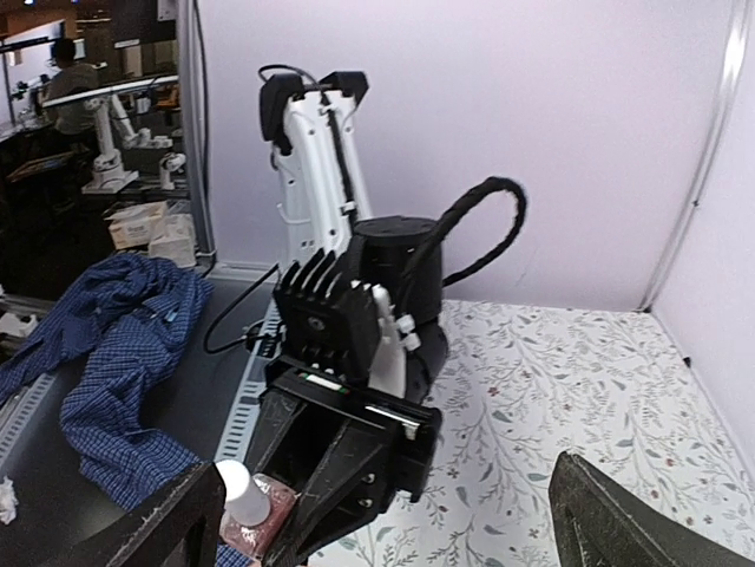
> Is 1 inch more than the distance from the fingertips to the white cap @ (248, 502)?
No
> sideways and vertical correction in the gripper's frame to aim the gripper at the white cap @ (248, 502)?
Left 1.8 inches and down 1.3 inches
